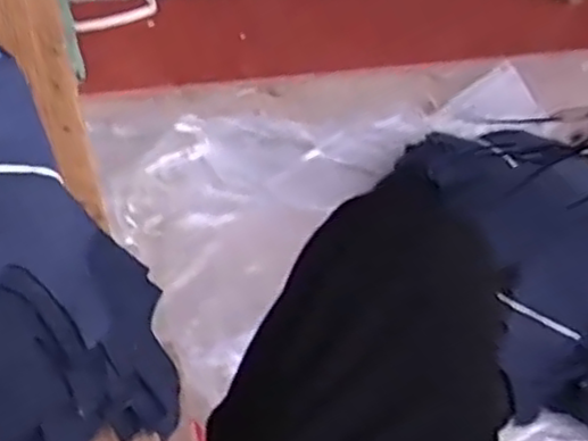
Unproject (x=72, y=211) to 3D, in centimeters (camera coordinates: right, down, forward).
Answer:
(-11.9, -0.4, 40.2)

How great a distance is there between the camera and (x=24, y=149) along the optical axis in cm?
38.7

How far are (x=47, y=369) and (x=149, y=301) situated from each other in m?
0.087

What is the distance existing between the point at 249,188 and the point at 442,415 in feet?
1.711

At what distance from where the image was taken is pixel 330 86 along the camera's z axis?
110.0cm

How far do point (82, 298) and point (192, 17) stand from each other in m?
0.804

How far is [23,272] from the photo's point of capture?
0.353 meters

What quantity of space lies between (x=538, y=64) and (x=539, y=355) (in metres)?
0.553

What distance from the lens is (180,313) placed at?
87.7 centimetres

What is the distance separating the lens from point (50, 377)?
34.2 centimetres

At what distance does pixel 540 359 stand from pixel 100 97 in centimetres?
58.7

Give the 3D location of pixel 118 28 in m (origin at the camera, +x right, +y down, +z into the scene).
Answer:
(-0.260, -0.289, 1.121)

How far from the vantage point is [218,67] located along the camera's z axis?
1.121 meters

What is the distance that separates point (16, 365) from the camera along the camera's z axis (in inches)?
13.23

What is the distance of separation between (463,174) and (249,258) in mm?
254

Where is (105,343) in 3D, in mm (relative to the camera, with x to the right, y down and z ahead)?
(-92, 61, 366)

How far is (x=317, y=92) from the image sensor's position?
1.102 metres

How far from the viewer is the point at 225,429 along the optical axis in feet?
1.904
